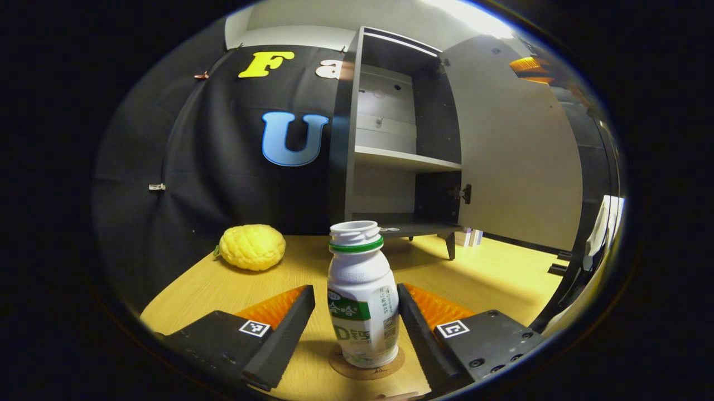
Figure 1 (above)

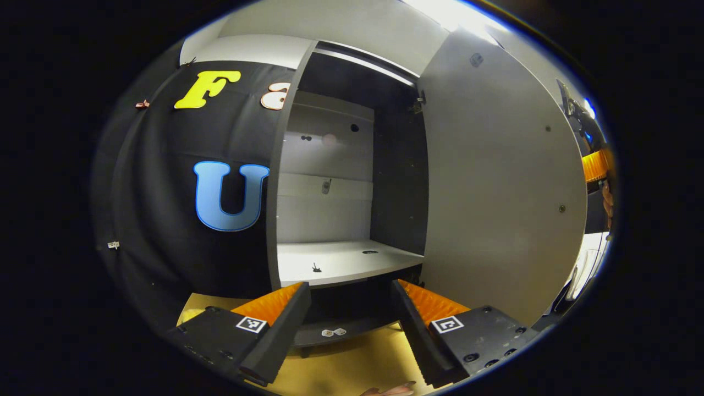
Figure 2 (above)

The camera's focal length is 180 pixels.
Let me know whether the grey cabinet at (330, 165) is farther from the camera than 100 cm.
no
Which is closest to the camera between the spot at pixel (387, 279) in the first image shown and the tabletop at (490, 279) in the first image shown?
The spot at pixel (387, 279) in the first image shown is nearer.
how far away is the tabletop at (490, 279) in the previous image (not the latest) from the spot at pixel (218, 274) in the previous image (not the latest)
Approximately 73.1 cm.
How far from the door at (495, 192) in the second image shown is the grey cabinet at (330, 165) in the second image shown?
Best guess: 51.6 cm.
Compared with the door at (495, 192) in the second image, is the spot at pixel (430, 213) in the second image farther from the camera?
yes
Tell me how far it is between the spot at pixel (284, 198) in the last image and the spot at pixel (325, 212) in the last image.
My estimate is 14.9 cm.
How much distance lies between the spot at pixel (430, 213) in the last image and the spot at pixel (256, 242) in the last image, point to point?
Roughly 64.4 cm in a straight line.
